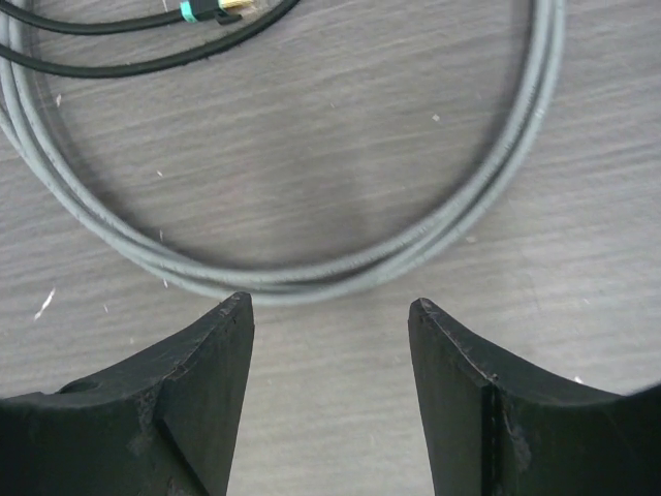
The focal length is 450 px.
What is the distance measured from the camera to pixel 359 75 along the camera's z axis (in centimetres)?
22.9

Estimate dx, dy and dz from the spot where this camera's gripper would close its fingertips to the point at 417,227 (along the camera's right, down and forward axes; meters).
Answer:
(0.045, -0.030, 0.077)

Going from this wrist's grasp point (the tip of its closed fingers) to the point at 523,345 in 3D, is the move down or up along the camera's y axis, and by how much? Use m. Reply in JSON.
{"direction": "down", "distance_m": 0.030}

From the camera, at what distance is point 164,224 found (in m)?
0.256

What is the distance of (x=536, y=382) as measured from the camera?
75mm

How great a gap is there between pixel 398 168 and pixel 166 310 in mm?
154

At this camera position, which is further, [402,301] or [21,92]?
[21,92]

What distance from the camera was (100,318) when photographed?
0.879 ft

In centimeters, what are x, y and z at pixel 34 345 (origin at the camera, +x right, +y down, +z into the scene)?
(-18.4, 6.1, 27.8)

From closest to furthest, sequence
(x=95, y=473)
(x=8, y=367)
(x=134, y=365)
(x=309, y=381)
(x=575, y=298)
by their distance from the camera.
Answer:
1. (x=95, y=473)
2. (x=134, y=365)
3. (x=575, y=298)
4. (x=309, y=381)
5. (x=8, y=367)

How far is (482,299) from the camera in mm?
228

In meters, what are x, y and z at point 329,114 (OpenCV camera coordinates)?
(0.000, -0.070, 0.233)

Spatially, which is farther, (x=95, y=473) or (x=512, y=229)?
(x=512, y=229)

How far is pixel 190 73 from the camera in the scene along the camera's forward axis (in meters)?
0.245

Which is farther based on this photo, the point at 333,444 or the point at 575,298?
the point at 333,444

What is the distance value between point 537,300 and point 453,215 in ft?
0.198

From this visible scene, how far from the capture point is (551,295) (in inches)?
8.75

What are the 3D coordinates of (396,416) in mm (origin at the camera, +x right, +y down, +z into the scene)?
(36, 92, 241)

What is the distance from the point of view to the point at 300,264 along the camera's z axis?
9.59 inches

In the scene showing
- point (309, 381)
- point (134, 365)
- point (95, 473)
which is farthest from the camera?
point (309, 381)

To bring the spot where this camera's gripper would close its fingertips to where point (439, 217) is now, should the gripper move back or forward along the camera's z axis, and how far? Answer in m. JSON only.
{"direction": "forward", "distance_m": 0.074}

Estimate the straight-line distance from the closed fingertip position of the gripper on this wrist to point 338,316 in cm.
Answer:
9.5

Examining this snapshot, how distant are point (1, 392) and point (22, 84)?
0.191 meters

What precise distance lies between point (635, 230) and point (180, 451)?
8.84 inches

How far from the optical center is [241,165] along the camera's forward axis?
245 millimetres

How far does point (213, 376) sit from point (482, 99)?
18.6 cm

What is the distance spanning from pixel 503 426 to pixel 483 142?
7.17 inches
